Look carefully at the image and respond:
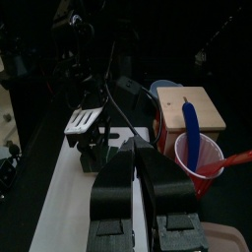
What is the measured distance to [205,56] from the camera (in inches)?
34.41

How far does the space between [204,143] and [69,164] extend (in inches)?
14.44

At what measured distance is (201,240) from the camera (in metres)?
0.065

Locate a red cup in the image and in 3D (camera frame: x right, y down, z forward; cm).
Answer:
(202, 150), at (18.3, 4.6, 37.4)

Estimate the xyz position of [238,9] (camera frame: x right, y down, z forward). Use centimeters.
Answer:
(44.8, -34.7, 61.5)

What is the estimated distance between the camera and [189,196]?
0.236 feet

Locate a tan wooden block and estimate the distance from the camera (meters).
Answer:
[210,111], 0.420 meters

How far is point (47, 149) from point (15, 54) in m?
0.508

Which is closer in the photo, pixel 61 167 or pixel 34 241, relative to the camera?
pixel 34 241

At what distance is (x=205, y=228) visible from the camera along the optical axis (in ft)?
1.089

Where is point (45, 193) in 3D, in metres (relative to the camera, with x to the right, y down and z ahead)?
(-0.208, 0.132, 0.393)

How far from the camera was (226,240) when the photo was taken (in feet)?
1.068

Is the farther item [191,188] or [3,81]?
[3,81]

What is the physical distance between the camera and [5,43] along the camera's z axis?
0.720 metres

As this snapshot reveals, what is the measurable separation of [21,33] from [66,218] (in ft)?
2.870

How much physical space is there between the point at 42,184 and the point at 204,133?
0.435 metres

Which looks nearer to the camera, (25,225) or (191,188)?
(191,188)

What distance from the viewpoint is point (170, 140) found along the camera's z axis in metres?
0.411

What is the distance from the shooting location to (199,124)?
388mm
